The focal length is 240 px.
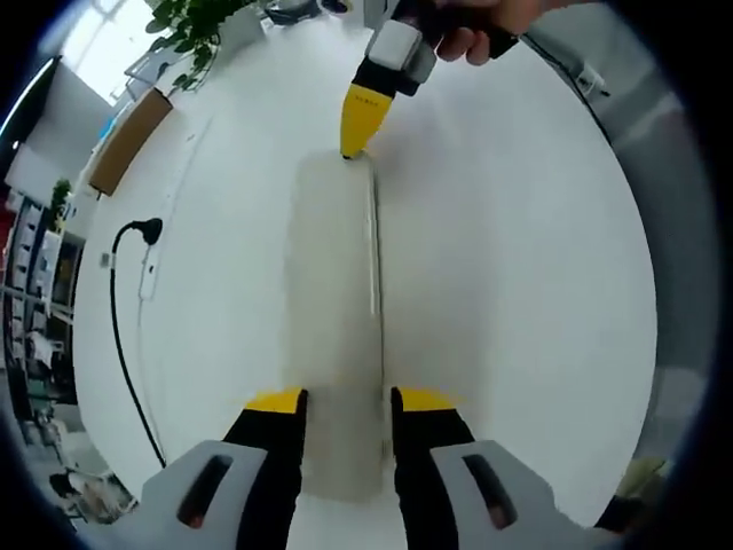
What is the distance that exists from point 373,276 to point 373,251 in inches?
0.71

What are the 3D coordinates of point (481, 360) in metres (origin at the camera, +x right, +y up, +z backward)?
(0.080, -0.054, -0.138)

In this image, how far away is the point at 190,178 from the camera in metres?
0.25

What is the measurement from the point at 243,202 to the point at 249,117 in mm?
153

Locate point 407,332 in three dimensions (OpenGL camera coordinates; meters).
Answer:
(0.031, -0.035, -0.153)

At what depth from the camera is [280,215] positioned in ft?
0.64

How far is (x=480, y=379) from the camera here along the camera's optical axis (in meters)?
0.14

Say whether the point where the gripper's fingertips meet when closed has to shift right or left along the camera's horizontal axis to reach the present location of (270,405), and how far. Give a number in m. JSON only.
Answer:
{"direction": "left", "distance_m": 0.034}

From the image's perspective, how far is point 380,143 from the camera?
0.19m

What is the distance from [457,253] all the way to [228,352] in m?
0.20

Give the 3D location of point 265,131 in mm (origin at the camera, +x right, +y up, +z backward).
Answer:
(-110, 172, -231)

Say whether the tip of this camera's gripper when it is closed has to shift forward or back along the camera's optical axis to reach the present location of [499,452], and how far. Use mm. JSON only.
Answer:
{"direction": "back", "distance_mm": 73}

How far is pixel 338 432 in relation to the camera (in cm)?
12.8

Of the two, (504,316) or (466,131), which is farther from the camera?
(466,131)

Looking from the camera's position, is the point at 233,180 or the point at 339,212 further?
the point at 233,180

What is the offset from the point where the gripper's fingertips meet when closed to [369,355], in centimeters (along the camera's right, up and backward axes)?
(0.9, 0.0, -2.9)

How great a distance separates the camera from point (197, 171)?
0.25 m

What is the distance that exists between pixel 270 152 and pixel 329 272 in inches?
5.98

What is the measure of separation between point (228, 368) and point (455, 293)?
7.38 inches

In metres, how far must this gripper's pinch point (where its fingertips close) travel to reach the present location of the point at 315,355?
0.05

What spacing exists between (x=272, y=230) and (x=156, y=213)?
238 mm

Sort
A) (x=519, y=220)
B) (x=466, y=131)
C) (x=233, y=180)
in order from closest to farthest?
(x=519, y=220) → (x=466, y=131) → (x=233, y=180)

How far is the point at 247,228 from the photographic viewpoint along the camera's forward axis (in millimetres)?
200

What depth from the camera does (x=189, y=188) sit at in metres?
0.24

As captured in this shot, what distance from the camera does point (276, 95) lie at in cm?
25.1

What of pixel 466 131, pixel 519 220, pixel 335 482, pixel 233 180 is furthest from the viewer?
pixel 233 180
